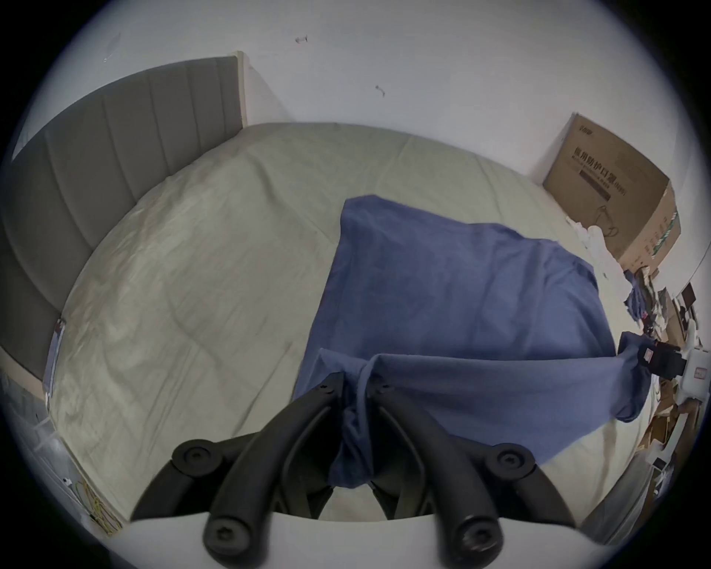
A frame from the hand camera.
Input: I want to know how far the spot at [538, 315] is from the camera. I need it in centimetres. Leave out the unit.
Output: 21.1
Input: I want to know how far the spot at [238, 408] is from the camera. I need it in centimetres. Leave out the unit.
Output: 13.4
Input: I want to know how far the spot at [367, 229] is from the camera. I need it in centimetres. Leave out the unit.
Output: 26.1
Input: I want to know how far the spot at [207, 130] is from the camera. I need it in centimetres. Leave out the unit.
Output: 47.1
